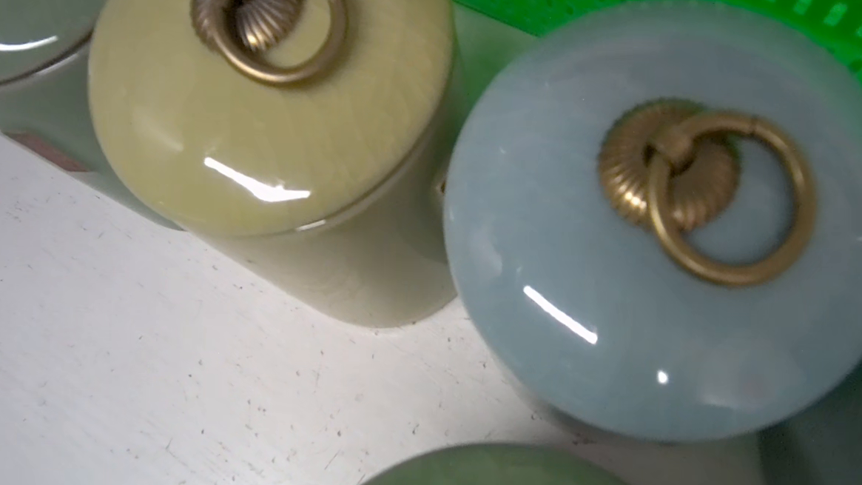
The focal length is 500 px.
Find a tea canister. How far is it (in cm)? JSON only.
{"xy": [276, 112], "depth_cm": 9.2}
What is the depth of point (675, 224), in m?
0.07
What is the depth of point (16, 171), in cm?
20.7
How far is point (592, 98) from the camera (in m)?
0.09
